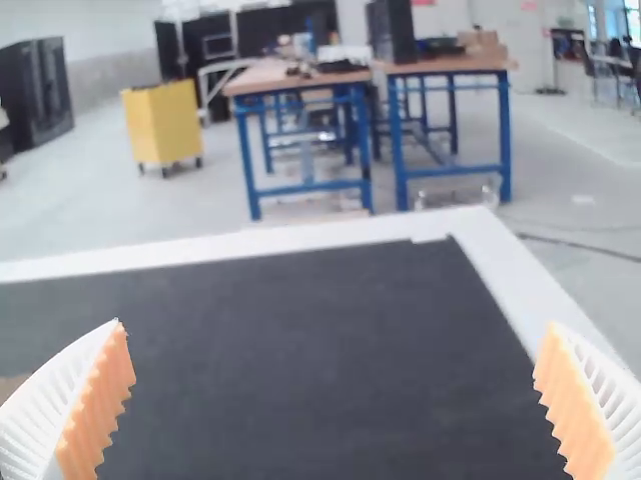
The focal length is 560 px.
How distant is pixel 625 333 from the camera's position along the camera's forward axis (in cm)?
198.9

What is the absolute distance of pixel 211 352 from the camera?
71.8 centimetres

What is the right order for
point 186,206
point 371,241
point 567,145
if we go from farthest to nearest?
point 567,145 > point 186,206 > point 371,241

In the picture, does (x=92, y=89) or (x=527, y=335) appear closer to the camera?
(x=527, y=335)

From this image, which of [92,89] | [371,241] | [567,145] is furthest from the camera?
[92,89]

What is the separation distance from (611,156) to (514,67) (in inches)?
94.54

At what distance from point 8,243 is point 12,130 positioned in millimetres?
3684

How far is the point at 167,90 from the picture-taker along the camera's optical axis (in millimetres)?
4527

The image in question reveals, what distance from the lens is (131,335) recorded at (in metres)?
0.776

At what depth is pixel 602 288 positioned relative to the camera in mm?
2368

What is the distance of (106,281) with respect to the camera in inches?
38.42

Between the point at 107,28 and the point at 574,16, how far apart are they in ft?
23.598

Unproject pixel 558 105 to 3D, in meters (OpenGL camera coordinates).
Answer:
(3.297, 2.108, -7.033)

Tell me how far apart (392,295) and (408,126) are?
4454 mm

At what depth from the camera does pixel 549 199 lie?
3.590 meters

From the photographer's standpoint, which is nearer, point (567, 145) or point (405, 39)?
point (405, 39)

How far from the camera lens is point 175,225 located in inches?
138.96

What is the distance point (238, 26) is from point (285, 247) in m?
6.550

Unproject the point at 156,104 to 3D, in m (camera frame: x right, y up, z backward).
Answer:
(-1.507, 1.300, -4.491)

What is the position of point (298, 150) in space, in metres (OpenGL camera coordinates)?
(-0.268, 0.926, -4.971)

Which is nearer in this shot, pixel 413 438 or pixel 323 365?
pixel 413 438

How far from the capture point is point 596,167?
13.888 ft

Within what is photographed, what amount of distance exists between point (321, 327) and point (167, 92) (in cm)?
431.2
